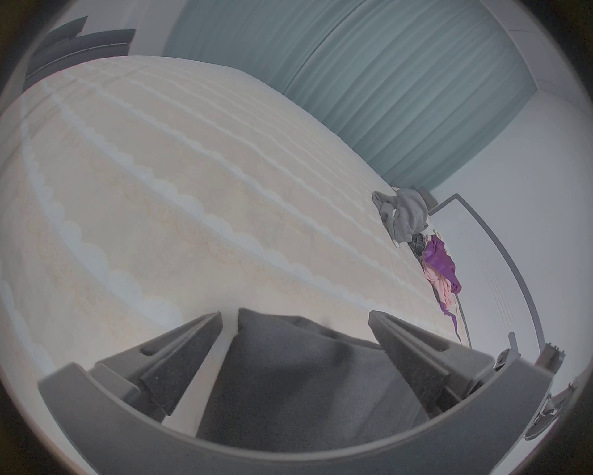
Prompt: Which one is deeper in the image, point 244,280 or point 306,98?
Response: Point 306,98.

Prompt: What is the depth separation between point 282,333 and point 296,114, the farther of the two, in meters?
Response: 0.503 meters.

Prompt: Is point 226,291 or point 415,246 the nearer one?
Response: Point 226,291.

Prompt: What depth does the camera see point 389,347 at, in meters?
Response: 0.067 meters.

